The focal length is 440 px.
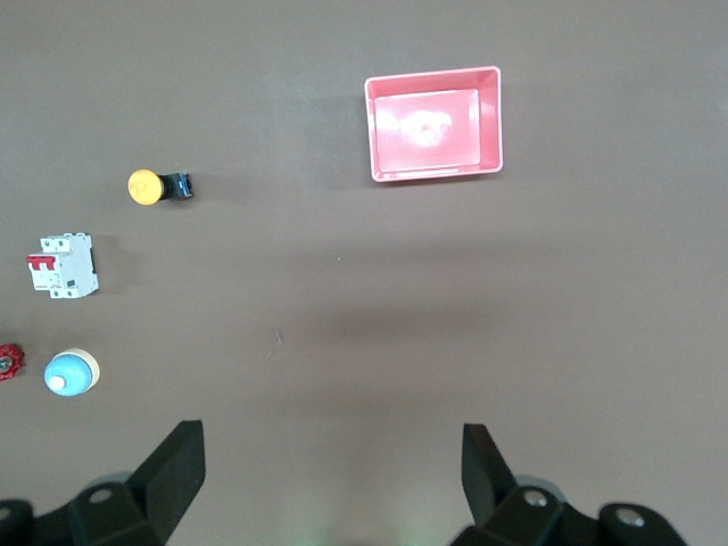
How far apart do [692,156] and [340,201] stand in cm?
43.8

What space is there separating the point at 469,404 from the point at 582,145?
1.214ft

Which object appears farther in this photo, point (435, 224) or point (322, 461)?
point (322, 461)

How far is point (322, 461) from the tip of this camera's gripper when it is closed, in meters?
0.521

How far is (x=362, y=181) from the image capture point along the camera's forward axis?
55.4cm

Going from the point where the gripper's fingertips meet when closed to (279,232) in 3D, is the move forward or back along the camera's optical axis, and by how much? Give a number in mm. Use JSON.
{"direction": "forward", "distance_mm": 406}

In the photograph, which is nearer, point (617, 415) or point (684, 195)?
point (684, 195)

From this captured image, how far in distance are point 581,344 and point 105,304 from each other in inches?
25.56

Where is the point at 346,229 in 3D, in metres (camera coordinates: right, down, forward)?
(-0.026, -0.059, 0.567)

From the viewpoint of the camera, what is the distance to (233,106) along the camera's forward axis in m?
0.538

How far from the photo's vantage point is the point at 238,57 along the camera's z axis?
526 mm

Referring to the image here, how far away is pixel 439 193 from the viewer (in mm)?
555

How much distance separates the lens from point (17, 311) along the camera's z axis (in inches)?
23.63

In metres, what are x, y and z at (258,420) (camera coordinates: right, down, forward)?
(-0.154, 0.208, 0.626)

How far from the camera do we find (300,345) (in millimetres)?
601

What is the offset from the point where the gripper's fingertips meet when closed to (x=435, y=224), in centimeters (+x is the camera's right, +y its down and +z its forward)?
(9.8, -12.4, 40.0)

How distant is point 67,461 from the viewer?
648 millimetres

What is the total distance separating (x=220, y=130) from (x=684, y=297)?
2.090ft

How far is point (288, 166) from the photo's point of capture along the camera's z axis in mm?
553

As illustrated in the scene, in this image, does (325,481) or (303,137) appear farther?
(325,481)

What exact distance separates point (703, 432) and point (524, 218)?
1.329 ft

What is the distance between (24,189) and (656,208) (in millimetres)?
812

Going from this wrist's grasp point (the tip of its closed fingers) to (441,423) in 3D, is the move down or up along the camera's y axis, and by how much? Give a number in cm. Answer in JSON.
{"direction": "down", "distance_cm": 15.1}

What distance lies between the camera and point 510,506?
102 millimetres

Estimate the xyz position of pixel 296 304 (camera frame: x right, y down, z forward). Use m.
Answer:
(-0.094, 0.039, 0.589)
